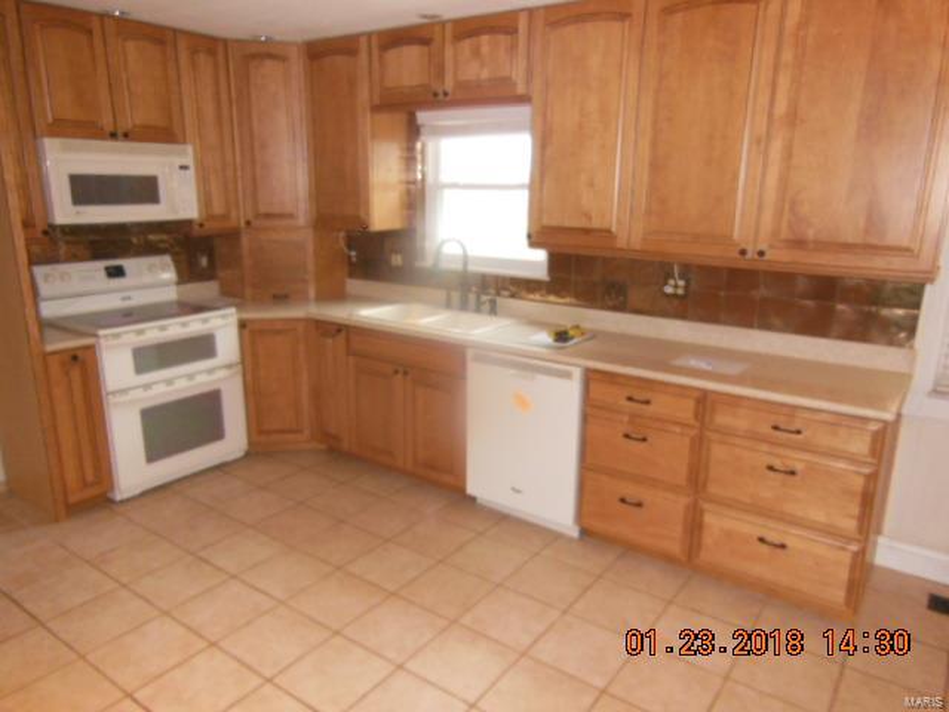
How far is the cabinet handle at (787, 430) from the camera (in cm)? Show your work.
Edge pixels: (770, 427), (803, 432)
True span ≈ 12.6 cm
Span in the image = √((803 - 770)² + (432 - 427)²) = 33 px
Focal length ≈ 690 px
Depth = focal length · true span / span in the image = 690 · 12.6 / 33 = 263.5 cm
